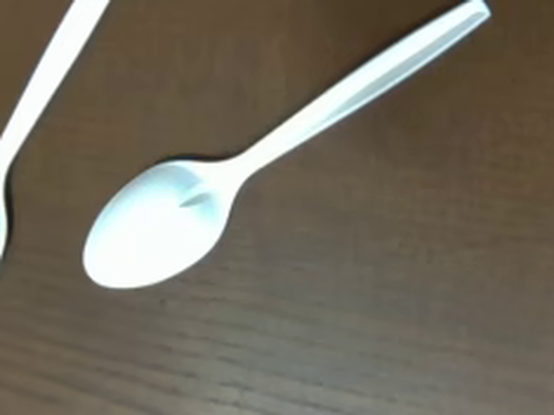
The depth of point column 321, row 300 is 27.3 cm.
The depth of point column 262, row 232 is 27.5 cm.
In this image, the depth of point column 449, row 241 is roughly 26.8 cm.
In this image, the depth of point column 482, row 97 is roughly 26.6 cm.
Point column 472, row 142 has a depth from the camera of 26.7 cm.
